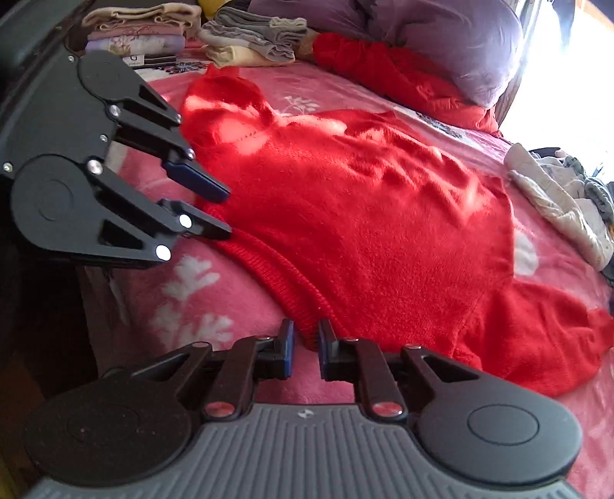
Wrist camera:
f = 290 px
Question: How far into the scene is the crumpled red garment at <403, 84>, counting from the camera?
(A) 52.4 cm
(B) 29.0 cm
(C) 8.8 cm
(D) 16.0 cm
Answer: (A)

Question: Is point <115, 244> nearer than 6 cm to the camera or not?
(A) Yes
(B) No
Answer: (B)

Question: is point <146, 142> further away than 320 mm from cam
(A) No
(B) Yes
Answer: (A)

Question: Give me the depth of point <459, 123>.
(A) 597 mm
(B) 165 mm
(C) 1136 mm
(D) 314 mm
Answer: (A)

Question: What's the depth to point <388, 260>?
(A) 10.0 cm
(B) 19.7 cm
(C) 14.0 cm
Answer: (B)

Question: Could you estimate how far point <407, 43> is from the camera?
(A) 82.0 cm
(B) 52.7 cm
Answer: (B)

